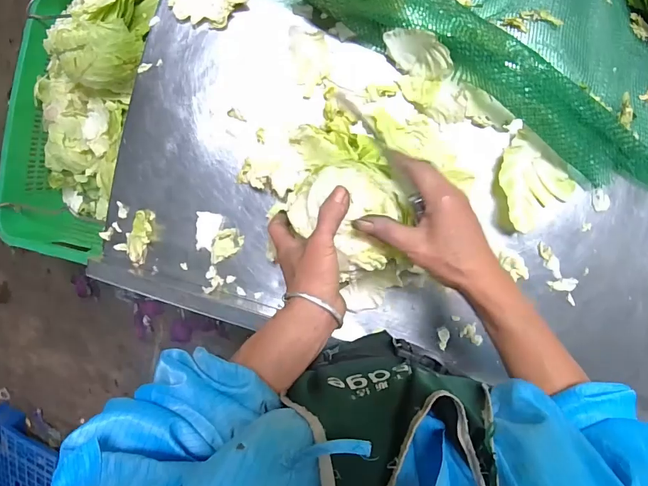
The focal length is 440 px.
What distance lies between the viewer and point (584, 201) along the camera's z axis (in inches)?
18.73

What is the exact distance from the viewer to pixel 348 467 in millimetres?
221

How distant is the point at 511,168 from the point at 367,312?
0.805 ft

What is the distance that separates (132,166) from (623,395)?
23.22 inches

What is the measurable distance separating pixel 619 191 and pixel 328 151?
378 millimetres

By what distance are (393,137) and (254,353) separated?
0.908 ft

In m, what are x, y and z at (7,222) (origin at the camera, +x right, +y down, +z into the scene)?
(-0.655, -0.070, 0.746)

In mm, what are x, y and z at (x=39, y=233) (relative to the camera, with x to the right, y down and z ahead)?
(-594, -41, 786)

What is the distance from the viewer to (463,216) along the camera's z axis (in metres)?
0.35

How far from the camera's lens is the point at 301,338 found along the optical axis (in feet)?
1.21

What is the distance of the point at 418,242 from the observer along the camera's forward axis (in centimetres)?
36.1

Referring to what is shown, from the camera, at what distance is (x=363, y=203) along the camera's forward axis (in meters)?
0.39

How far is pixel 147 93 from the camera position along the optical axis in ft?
1.65

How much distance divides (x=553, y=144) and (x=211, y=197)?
1.346 feet

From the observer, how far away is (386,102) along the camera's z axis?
0.49 m

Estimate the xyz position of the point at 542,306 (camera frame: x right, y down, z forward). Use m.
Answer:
(0.276, 0.070, 0.500)

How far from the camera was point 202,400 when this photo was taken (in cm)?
29.9

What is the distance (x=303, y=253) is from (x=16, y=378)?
1.55 m
